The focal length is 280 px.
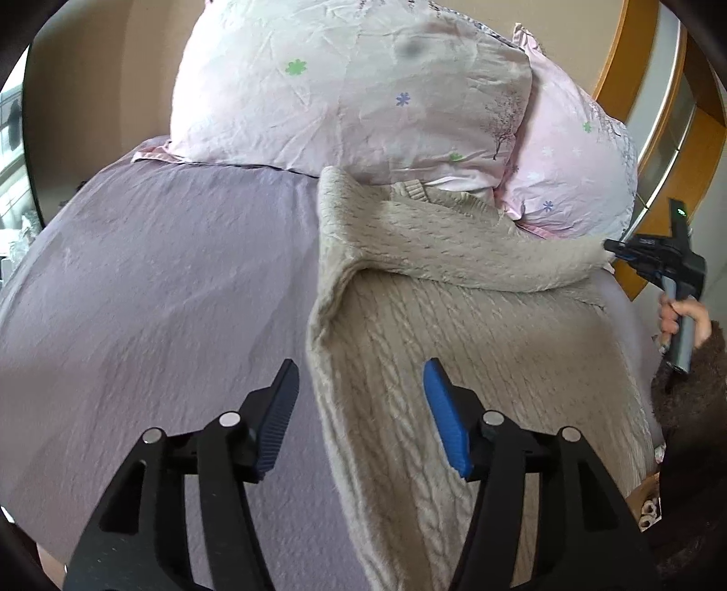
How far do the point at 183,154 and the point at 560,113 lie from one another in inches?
25.12

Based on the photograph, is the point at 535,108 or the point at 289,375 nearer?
the point at 289,375

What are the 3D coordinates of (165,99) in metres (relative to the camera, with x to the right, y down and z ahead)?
(-0.354, -0.355, 0.311)

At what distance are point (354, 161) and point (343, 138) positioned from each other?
0.04 meters

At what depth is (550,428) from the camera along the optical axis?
0.574 feet

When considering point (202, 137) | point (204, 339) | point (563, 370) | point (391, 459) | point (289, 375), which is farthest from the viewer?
point (202, 137)

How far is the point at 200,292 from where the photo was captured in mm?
181

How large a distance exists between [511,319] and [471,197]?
0.726 feet

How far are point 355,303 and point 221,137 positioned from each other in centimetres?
27.9

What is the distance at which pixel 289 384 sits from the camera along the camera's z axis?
0.345 feet

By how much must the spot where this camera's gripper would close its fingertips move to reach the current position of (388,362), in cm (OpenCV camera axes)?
(1.8, 0.8, 5.1)

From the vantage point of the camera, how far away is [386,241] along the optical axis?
0.26 meters

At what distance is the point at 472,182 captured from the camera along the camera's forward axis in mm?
378

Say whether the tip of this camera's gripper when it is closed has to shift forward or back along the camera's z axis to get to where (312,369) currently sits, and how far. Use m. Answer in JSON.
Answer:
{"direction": "forward", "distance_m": 0.030}

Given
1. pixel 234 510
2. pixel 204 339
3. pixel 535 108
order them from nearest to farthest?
pixel 234 510 → pixel 204 339 → pixel 535 108

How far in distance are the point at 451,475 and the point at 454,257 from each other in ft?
0.72

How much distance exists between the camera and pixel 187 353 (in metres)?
0.15

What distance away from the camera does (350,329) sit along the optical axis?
189 mm

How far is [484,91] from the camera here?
297mm

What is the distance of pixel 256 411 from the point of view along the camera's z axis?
0.08 meters

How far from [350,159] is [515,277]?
0.827 feet

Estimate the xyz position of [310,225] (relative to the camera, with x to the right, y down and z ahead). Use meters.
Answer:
(-0.050, -0.069, 0.261)

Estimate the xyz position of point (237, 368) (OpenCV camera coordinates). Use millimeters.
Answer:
(-75, 43, 153)

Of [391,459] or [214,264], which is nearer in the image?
[391,459]

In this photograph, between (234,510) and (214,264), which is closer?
(234,510)

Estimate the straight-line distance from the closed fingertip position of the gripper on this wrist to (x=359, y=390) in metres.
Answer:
0.04

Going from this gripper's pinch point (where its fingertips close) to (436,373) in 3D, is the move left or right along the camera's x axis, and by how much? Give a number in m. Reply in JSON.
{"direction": "right", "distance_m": 0.030}
